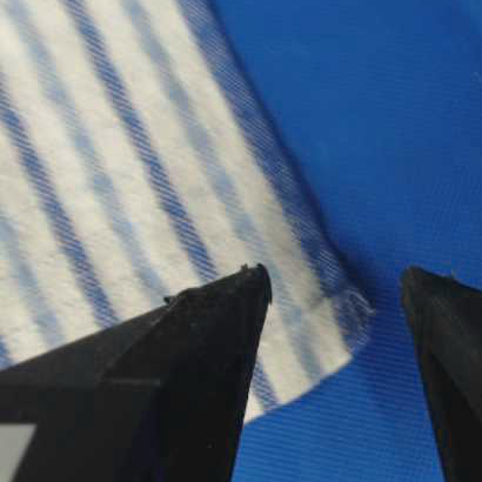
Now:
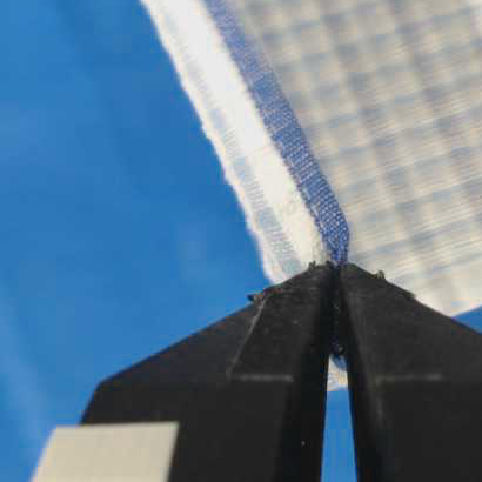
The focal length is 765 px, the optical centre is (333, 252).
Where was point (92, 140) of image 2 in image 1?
out of view
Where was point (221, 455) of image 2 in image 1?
on the gripper
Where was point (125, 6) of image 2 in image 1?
out of view
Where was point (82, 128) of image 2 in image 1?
out of view
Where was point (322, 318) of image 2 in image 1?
on the gripper
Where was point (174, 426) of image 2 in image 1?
on the gripper
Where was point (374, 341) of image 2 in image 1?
on the gripper
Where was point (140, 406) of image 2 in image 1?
on the gripper
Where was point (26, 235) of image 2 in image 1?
out of view
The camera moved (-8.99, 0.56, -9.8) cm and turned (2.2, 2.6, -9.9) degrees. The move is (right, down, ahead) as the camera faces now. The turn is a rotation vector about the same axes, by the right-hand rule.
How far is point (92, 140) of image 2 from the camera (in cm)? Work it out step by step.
In image 1: out of view, so can't triangulate
Depth ~ 28.6 cm
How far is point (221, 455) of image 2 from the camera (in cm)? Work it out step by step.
In image 1: it moves with the camera, so can't triangulate
Depth ~ 7.7 cm
